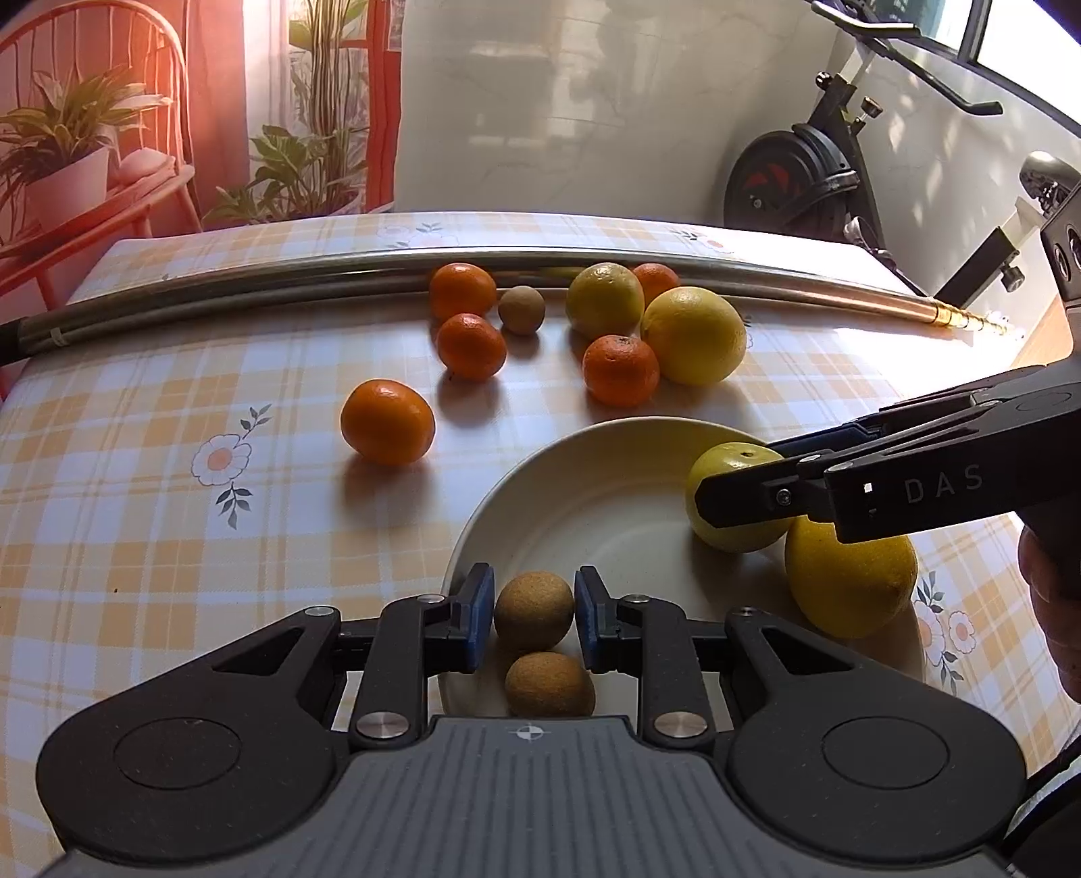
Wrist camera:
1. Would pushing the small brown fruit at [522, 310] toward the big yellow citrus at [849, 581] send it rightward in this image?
yes
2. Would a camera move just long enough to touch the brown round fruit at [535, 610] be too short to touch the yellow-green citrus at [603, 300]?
yes
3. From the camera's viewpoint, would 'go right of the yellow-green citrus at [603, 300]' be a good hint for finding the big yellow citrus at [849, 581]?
yes
